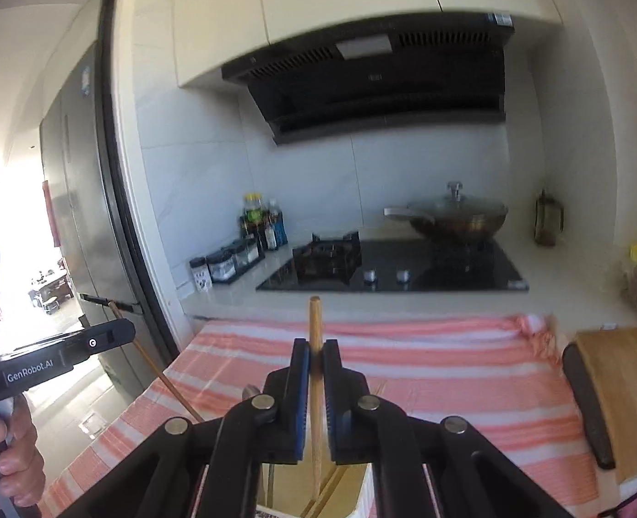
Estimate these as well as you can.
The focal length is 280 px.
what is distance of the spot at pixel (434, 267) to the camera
Looking through the camera, the spot at pixel (434, 267) is about 760 millimeters away.

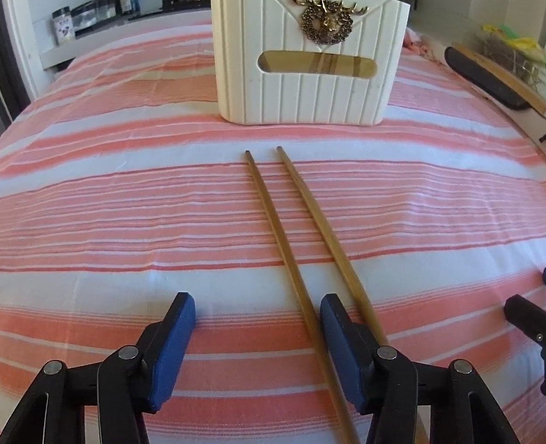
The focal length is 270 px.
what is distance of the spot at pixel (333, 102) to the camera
Looking through the camera, the spot at pixel (333, 102) is about 213 millimeters away.

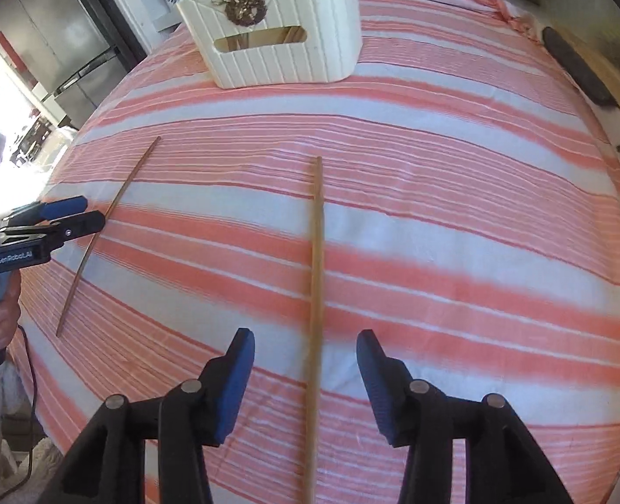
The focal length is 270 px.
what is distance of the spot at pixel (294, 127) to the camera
Looking through the camera, the spot at pixel (294, 127) is about 202 millimeters away.

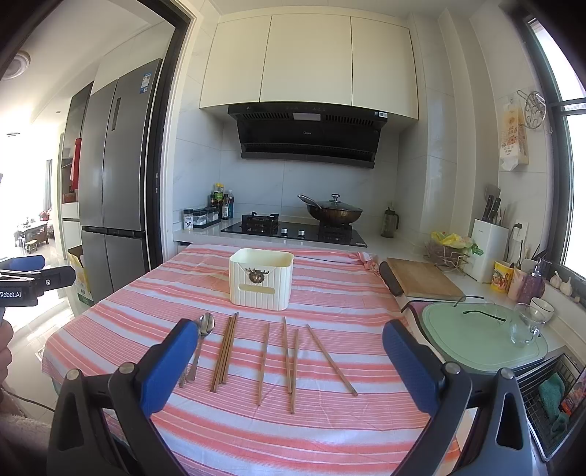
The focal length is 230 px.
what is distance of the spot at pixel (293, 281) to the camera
Looking through the camera, the spot at pixel (293, 281) is about 761 millimeters away.

